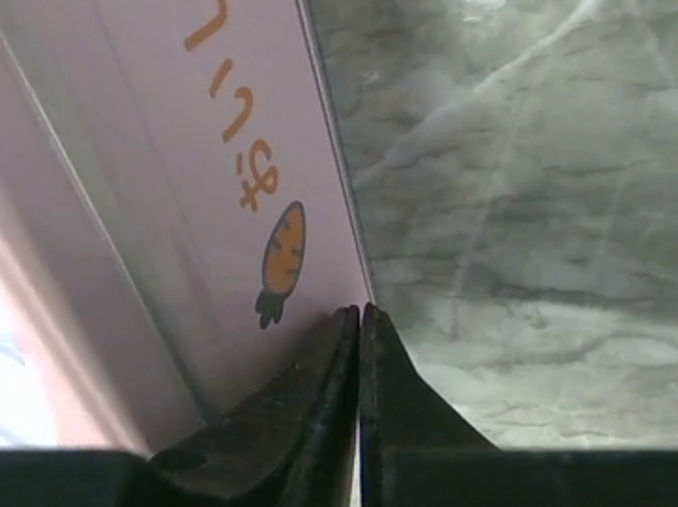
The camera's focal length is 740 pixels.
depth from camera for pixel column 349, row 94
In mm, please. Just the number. 132
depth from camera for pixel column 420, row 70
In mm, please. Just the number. 122
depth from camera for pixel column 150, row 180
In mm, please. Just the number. 90
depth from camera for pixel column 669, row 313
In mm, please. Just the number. 133
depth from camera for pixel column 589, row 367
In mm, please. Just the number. 151
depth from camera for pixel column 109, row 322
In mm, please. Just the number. 90
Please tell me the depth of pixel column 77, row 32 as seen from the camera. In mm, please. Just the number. 77
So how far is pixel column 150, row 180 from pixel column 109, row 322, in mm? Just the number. 18
